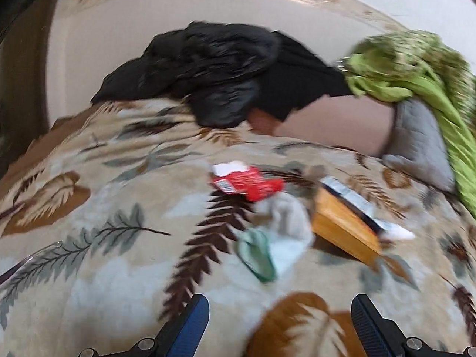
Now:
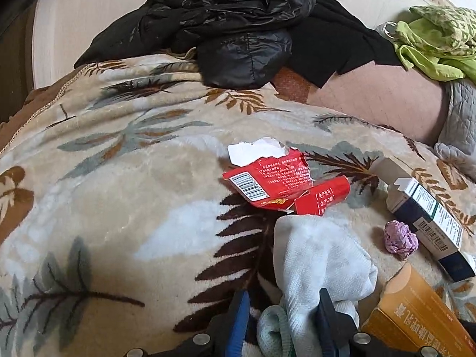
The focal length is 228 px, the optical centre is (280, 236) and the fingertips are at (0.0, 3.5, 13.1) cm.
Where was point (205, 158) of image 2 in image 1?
[201, 172]
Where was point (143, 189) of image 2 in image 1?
[170, 185]
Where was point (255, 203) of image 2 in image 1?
[229, 193]
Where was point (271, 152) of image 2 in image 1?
[239, 168]
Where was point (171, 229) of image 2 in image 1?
[184, 204]
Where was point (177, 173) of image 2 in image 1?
[187, 178]
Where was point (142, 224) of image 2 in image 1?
[170, 200]
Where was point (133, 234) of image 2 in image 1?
[166, 204]
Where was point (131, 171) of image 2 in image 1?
[162, 175]
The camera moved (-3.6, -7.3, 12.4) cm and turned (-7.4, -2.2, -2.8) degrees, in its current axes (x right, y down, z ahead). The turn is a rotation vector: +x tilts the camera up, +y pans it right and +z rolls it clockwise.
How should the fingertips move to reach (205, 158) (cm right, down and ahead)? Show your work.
Match in image 1: (201, 172)
Lens distortion: too large to triangulate
Depth by eye ≈ 16.8 cm
Right of the camera ≈ -6.0 cm
Down from the camera ≈ -6.2 cm
Offset = (right, down, depth) - fingertips = (-6.0, -6.2, 16.8) - (0.0, 3.5, 13.1) = (-6.0, -9.7, 3.7) cm
Is that point where the fingertips would close? no
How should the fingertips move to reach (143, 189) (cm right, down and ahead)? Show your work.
Match in image 1: (170, 185)
Lens distortion: too large to triangulate
Depth by eye ≈ 12.5 cm
Right of the camera ≈ -8.8 cm
Down from the camera ≈ -3.0 cm
Offset = (right, down, depth) - fingertips = (-8.8, -3.0, 12.5) - (0.0, 3.5, 13.1) = (-8.8, -6.5, -0.6) cm
Is that point where the fingertips would close? no
